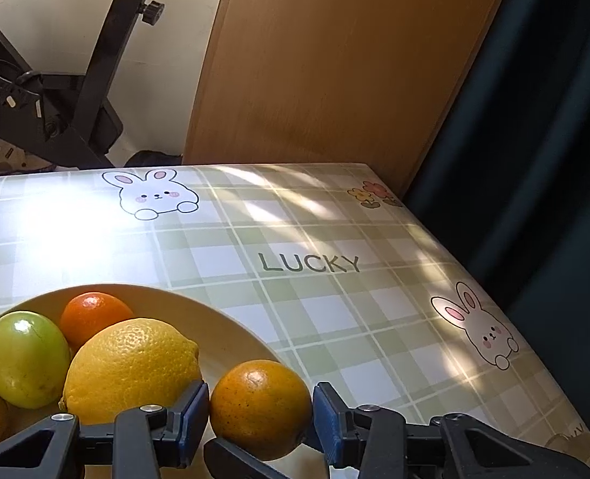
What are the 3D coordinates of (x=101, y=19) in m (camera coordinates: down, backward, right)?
(-0.645, -0.921, -0.516)

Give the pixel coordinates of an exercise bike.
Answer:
[13, 88]

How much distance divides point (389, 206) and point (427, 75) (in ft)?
0.58

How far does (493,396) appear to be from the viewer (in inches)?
10.55

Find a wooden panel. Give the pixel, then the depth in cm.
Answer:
[337, 55], 44.6 cm

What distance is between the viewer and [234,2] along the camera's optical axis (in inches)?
15.99

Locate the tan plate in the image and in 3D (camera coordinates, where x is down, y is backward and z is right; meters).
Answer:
(217, 337), at (0.052, -0.208, -0.041)

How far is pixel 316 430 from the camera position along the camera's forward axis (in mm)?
127

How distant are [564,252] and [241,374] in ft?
1.18

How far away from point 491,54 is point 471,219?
0.695 feet

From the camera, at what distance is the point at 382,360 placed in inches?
10.31

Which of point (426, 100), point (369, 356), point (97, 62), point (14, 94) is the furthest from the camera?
point (97, 62)

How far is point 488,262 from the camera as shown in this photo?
457mm

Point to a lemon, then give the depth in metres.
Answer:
(132, 371), 0.140 metres

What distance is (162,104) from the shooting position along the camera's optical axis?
1.10 meters

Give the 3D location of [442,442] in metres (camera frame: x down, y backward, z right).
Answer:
(0.048, -0.086, 0.038)

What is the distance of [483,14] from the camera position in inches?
15.58

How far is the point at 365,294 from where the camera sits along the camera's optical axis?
12.22 inches

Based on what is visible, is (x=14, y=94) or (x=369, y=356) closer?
(x=369, y=356)

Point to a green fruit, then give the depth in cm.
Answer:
(25,360), 13.8 cm

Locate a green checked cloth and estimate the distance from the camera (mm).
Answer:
[321, 266], 321 mm

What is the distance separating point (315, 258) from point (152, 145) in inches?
39.22

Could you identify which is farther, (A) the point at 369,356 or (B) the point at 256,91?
(B) the point at 256,91
